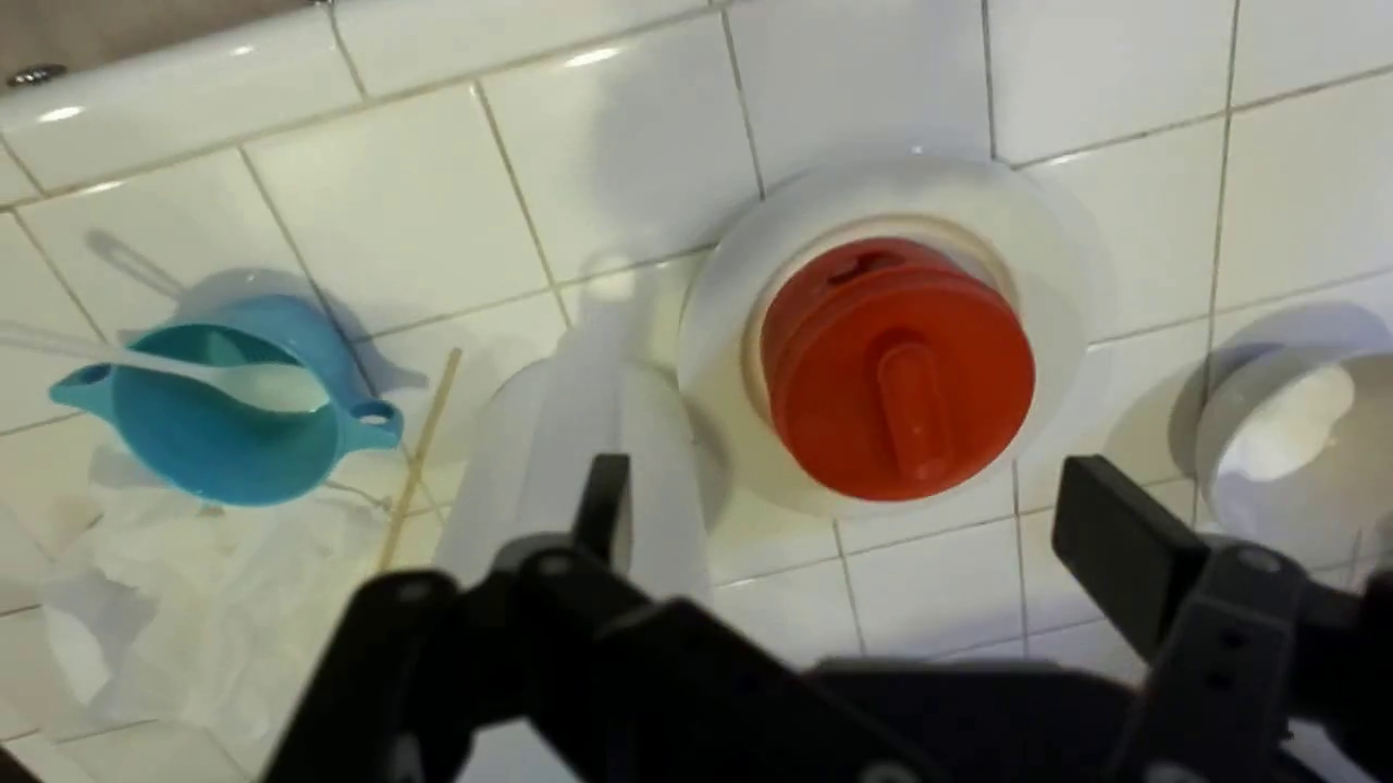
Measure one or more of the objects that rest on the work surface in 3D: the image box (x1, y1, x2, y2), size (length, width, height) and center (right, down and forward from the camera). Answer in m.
1. blue bowl: [50, 296, 403, 506]; [0.106, 0.103, 0.065]; [-0.204, -0.002, 0.381] m

